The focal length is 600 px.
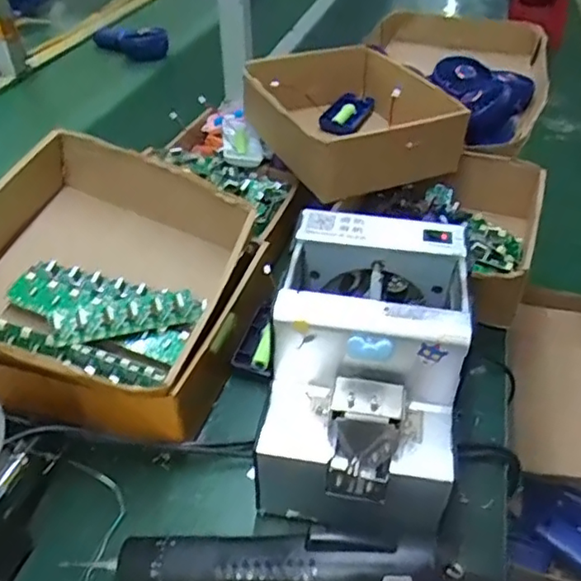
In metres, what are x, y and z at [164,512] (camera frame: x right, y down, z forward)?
(-0.091, 0.160, 0.432)

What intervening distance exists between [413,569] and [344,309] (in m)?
0.158

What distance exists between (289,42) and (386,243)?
1010 millimetres

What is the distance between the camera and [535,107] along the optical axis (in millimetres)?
851

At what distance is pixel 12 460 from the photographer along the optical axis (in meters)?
0.393

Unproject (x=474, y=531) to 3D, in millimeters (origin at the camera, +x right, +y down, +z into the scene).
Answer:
(129, 169, 421)

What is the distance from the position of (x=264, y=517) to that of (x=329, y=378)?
0.111 m

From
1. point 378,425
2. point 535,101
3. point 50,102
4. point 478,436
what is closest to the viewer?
point 378,425

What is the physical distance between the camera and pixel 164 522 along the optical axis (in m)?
0.427

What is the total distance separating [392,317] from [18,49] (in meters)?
0.960

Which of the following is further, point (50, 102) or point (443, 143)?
point (50, 102)

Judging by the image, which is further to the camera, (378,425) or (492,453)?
(492,453)

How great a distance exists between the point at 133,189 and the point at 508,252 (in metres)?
0.368

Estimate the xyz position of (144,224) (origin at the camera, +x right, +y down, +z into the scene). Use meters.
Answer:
(-0.143, -0.065, 0.584)

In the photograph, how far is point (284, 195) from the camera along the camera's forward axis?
0.662 metres

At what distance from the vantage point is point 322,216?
44.5 cm

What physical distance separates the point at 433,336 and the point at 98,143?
1.140 ft

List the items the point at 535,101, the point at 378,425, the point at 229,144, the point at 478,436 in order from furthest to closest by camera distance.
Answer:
the point at 535,101 > the point at 229,144 > the point at 478,436 > the point at 378,425

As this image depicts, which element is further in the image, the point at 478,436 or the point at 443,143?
the point at 443,143

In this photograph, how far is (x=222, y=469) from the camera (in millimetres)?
448

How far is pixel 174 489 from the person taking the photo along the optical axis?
0.443 m

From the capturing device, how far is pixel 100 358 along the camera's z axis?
0.457 m

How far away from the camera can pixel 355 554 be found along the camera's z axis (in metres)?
0.353
